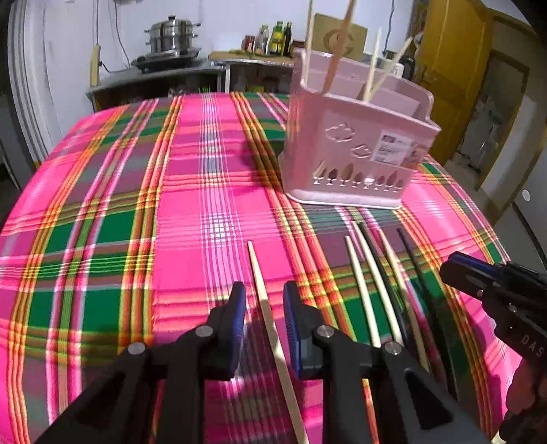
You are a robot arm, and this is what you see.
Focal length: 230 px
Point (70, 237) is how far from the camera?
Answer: Approximately 14.9cm.
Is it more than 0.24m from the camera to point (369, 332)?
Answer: No.
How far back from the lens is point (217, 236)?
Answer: I'd say 17.7cm.
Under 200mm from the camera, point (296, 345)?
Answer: Yes.
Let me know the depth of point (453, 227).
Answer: Roughly 23.4cm from the viewpoint.
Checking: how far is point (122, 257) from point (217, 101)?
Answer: Close to 37.9cm.
